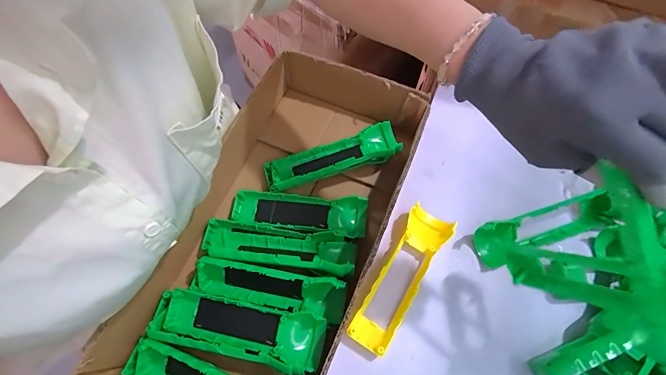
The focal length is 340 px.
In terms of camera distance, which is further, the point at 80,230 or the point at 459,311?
the point at 459,311

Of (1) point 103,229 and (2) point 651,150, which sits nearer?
(2) point 651,150

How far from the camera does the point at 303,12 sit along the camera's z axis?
72.7cm

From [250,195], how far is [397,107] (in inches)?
8.90

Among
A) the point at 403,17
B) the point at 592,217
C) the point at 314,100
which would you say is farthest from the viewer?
the point at 314,100

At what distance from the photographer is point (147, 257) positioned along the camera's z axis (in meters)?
0.26

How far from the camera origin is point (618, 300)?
0.834ft

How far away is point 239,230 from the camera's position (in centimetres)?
41.4

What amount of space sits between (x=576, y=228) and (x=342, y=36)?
1.767ft

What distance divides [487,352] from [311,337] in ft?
0.59

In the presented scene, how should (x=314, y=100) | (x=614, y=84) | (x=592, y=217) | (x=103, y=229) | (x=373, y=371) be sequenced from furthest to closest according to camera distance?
(x=314, y=100), (x=592, y=217), (x=373, y=371), (x=103, y=229), (x=614, y=84)

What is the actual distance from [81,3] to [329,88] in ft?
1.12

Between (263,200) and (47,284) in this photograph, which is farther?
(263,200)

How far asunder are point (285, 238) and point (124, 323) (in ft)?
0.59

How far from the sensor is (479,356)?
0.34m

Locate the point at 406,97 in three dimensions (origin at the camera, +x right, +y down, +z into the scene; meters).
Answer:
(0.094, -0.116, 0.436)

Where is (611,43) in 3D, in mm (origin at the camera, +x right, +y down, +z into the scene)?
(149, -77, 182)

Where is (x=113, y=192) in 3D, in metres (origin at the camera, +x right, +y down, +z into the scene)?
(-0.147, 0.004, 0.227)

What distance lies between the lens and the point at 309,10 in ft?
2.33

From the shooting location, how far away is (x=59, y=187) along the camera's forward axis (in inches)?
7.76

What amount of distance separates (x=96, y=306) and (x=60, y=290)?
34 millimetres

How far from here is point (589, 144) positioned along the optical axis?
19.0 centimetres

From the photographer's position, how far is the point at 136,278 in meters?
0.26
